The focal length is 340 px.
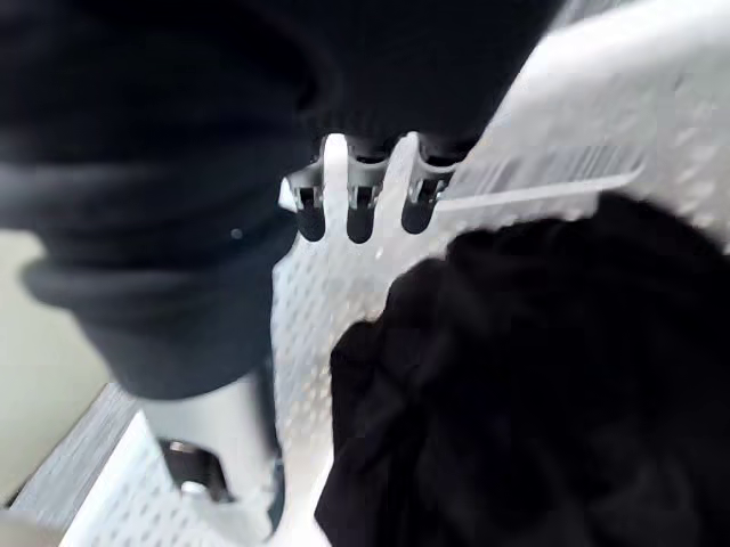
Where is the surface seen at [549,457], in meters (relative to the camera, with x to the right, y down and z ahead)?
(0.048, 0.043, 0.086)

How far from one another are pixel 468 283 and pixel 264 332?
0.204 ft

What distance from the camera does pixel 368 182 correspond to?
0.440ft

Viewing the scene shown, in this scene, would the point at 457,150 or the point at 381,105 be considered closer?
the point at 381,105

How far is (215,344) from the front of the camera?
6.7 cm

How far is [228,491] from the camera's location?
0.102m

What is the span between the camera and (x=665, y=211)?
3.89 inches

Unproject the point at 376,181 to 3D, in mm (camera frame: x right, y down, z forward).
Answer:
(8, -41, 135)

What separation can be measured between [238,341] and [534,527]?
8.2 centimetres

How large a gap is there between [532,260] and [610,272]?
2.0 cm

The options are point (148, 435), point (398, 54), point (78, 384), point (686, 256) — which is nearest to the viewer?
point (398, 54)

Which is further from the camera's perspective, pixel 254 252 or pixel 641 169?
pixel 641 169

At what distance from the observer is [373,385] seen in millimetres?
110

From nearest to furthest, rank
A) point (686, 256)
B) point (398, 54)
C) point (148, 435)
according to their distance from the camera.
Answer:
point (398, 54), point (686, 256), point (148, 435)

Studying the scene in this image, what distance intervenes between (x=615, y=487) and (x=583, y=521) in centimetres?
1.1

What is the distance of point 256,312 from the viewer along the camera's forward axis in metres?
0.071

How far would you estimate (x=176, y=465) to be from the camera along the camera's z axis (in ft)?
0.293

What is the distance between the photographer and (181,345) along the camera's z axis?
63 mm

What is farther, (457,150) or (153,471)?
(153,471)

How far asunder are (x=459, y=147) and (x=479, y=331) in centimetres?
5.3

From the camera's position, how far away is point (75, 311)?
2.39 inches

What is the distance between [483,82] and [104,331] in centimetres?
8.4

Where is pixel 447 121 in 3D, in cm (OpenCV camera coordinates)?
(2.1, -3.7, 7.8)
